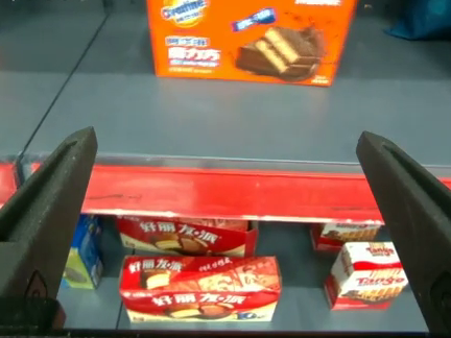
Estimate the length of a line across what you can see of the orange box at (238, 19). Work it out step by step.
True span ≈ 17.3 cm
Edges: (148, 14), (348, 26)
Span in pixels = √((348 - 148)² + (26 - 14)²) = 200 px
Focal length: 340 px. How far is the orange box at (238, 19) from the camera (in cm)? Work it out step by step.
Depth = focal length · true span / span in pixels = 340 · 17.3 / 200 = 29.4 cm
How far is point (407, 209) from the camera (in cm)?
9.3
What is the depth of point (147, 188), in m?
0.26
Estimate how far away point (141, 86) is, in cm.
34.0
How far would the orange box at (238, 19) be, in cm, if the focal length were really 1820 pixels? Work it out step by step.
Depth = focal length · true span / span in pixels = 1820 · 17.3 / 200 = 157.4 cm
